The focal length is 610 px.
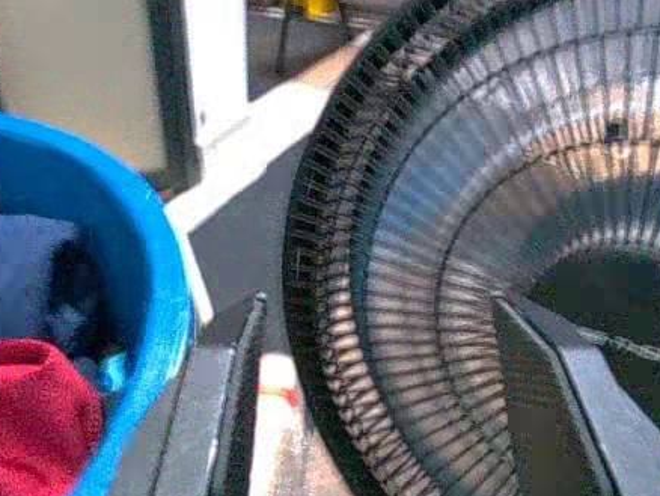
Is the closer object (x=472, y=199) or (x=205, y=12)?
(x=472, y=199)

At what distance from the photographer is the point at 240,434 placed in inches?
3.22

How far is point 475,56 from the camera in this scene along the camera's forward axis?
265 mm

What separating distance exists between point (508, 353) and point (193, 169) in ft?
3.821

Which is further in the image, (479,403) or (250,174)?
(250,174)

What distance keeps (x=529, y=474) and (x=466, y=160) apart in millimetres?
202

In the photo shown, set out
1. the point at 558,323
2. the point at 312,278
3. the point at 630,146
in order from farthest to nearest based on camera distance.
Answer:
the point at 312,278, the point at 630,146, the point at 558,323

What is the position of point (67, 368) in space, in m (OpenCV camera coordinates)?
(-0.095, 0.043, 0.219)

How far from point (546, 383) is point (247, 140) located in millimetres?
1329

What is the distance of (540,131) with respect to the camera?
0.261 metres

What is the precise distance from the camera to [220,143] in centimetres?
127.5

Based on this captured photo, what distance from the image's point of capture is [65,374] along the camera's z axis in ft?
0.712

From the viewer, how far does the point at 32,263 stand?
0.242 metres

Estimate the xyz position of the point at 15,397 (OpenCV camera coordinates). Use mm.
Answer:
(-107, 51, 207)

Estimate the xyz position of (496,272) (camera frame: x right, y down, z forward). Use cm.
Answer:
(7.4, 1.1, 27.7)

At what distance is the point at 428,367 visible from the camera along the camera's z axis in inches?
11.68

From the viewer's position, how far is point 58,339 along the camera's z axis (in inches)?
9.64

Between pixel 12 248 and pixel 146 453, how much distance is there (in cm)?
19.6

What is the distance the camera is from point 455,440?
11.44 inches

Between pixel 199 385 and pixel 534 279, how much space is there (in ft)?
0.696

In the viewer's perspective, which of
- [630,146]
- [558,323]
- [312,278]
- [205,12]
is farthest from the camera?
[205,12]

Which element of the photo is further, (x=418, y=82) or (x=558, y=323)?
(x=418, y=82)

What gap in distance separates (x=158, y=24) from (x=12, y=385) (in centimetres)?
96.4
